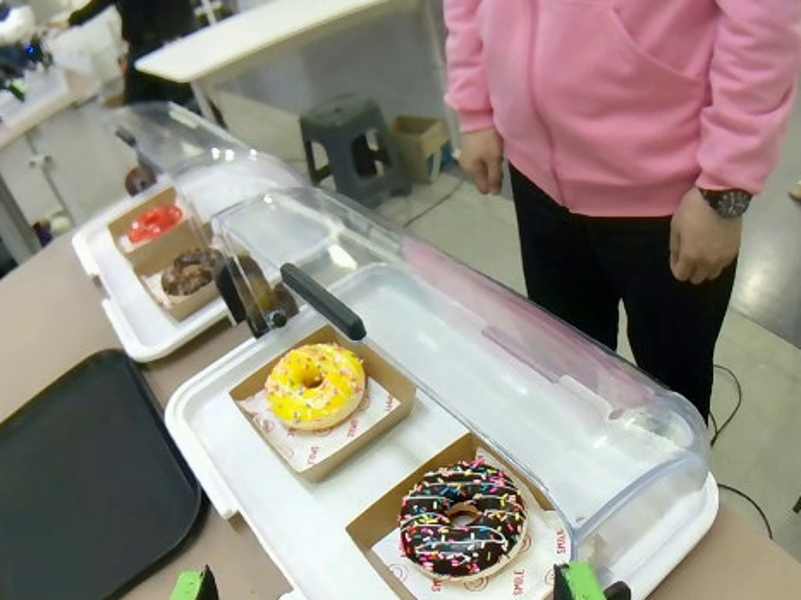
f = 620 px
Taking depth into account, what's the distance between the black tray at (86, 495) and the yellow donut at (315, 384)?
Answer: around 27.5cm
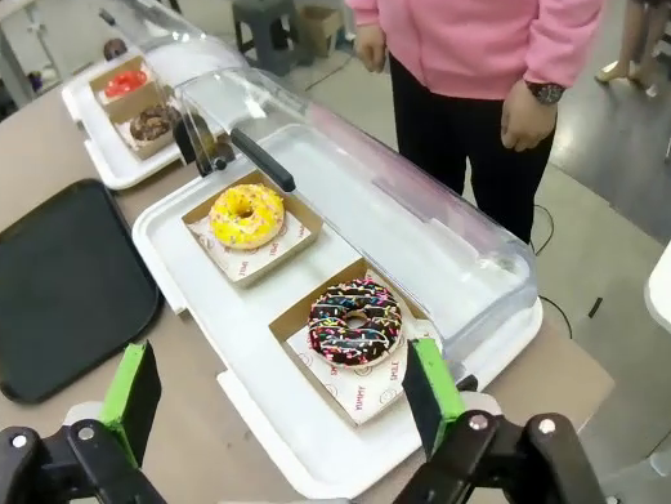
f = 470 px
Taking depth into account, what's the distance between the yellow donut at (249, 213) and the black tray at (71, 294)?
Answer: around 27.5cm
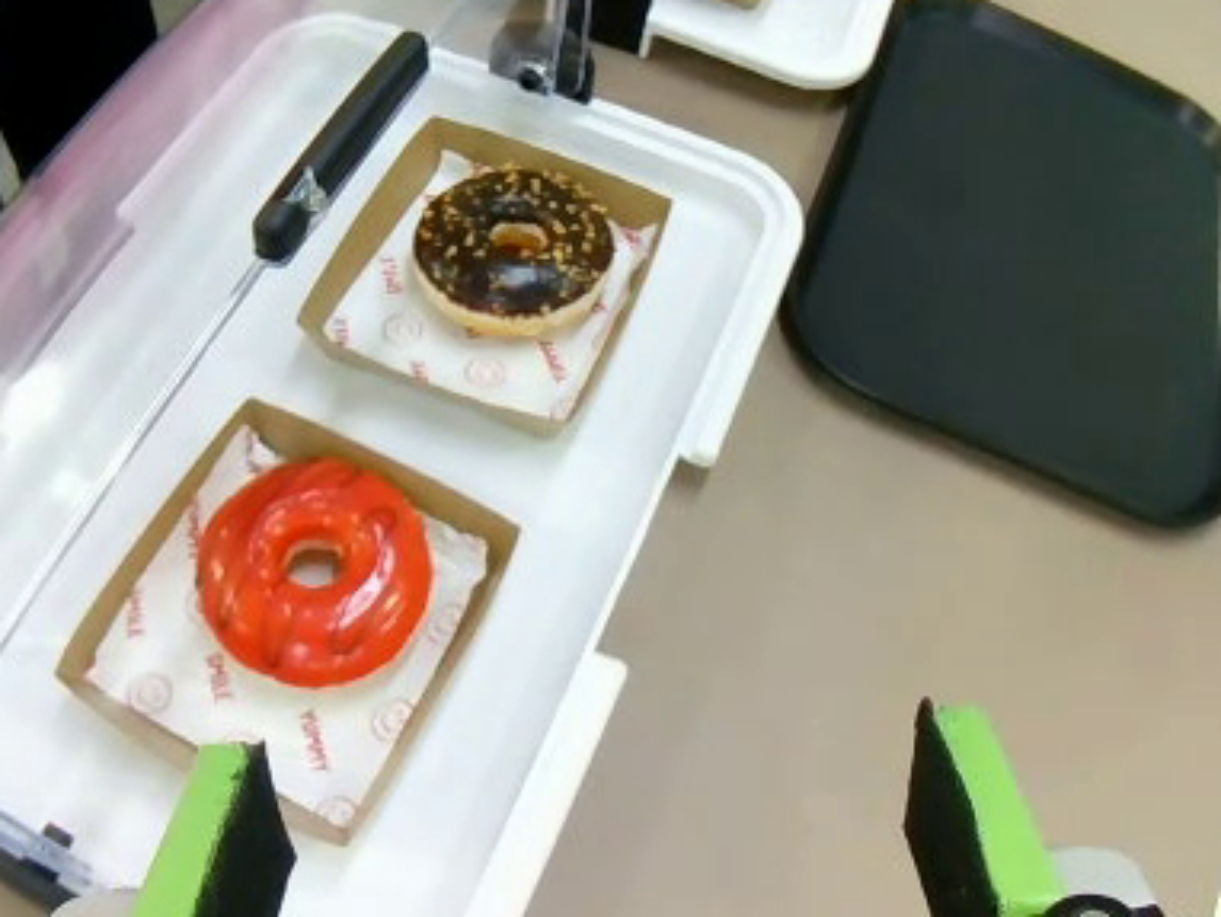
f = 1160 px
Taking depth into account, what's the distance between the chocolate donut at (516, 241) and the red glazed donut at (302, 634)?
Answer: around 21.3cm
